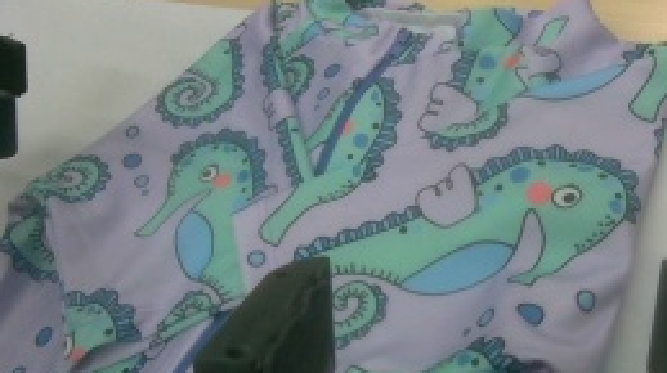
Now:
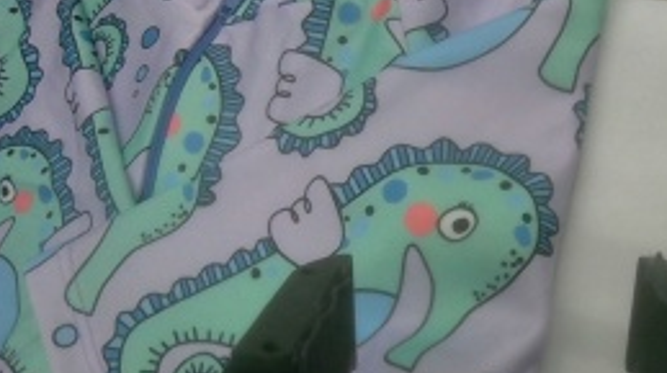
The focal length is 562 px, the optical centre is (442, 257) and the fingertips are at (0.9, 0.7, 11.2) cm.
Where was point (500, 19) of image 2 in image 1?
[602, 71]
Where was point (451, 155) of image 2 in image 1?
[562, 156]
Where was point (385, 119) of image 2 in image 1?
[513, 129]
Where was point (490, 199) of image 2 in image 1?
[591, 183]
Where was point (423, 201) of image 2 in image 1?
[541, 182]
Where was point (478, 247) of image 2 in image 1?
[582, 212]
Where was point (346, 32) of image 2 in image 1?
[483, 74]
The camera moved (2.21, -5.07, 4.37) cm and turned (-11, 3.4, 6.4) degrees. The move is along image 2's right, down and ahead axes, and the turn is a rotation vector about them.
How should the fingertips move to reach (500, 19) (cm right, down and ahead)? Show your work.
In image 1: (602, 71)
Lens distortion: small
With the camera's turn undone = (602, 71) rotated by (11, -3.4, -6.4) degrees = (550, -71)
Shift in y = -71 − 19 = -90 px
Pixels from centre = -71 − 257 = -328 px
Depth = (focal length × move down − pixels from centre × move ahead) / shift = (562 × (-5.07) − (-328) × 4.37) / (-90) = (-2849.34 − (-1433.36)) / (-90) = -1415.98 / (-90) = 15.7 cm
Right of the camera = (x − centre x) × depth / focal length = (500 − 442) × 15.7 / 562 = 1.6 cm
Down from the camera = (y − centre y) × depth / focal length = (19 − 257) × 15.7 / 562 = -6.6 cm
From the fingertips = (right, down, depth) − fingertips = (1.6, -6.6, 15.7) − (0.9, 0.7, 11.2) = (0.7, -7.3, 4.5) cm
Would the fingertips close on that exact spot? no
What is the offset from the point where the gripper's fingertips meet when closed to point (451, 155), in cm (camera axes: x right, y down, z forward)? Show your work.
In image 1: (562, 156)
Lens distortion: small
With the camera's turn undone = (562, 156) rotated by (11, -3.4, -6.4) degrees = (515, 29)
Shift in y = 29 − 155 = -126 px
Pixels from centre = 29 − 257 = -228 px
Depth = (focal length × move down − pixels from centre × move ahead) / shift = (562 × (-5.07) − (-228) × 4.37) / (-126) = (-2849.34 − (-996.36)) / (-126) = -1852.98 / (-126) = 14.7 cm
Right of the camera = (x − centre x) × depth / focal length = (451 − 442) × 14.7 / 562 = 0.2 cm
Down from the camera = (y − centre y) × depth / focal length = (155 − 257) × 14.7 / 562 = -2.7 cm
From the fingertips = (right, down, depth) − fingertips = (0.2, -2.7, 14.7) − (0.9, 0.7, 11.2) = (-0.7, -3.4, 3.5) cm
Would the fingertips close on that exact spot? no
